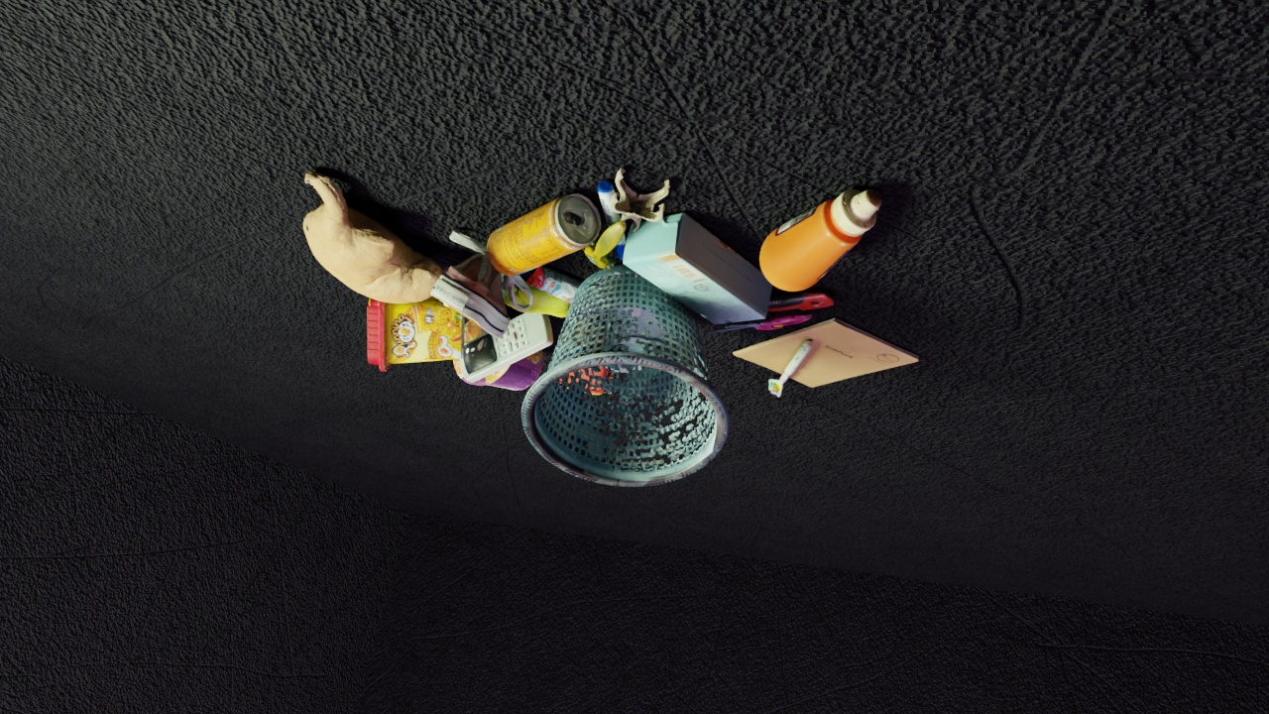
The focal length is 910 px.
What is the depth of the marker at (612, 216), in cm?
96.2
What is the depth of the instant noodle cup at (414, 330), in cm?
124.6
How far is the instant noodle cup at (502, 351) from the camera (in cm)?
134.6
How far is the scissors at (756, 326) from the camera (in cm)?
109.9
